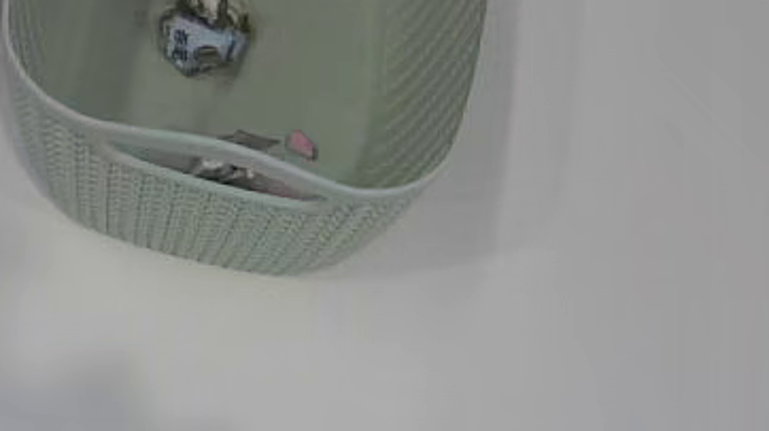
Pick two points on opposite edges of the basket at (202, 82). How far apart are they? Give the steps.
Real size ≈ 14.9 cm
Endpoints: (13, 82), (470, 82)
Size in pixels = 470 − 13 = 457 px
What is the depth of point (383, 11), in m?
0.452
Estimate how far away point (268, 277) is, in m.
0.402
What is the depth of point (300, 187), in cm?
31.1
